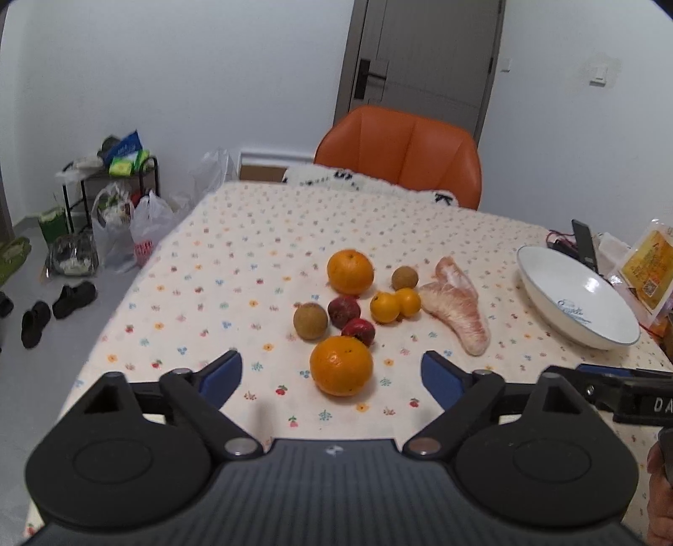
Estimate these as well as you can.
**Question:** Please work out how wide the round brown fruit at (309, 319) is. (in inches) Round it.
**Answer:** 1 in

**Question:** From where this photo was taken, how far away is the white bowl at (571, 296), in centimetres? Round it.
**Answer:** 35 cm

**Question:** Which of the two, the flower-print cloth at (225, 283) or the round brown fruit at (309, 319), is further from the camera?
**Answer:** the flower-print cloth

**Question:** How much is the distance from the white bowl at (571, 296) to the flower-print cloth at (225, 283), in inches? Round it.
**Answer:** 17 in

